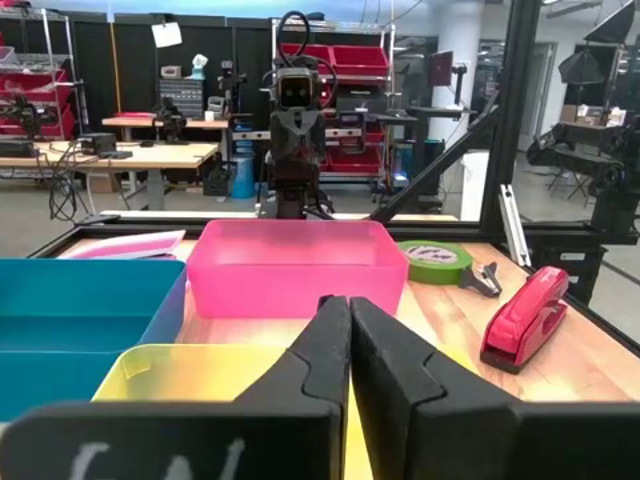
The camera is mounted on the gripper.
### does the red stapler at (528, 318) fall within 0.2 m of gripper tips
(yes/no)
no

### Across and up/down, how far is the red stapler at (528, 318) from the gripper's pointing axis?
0.201 m to the right; 0.155 m down

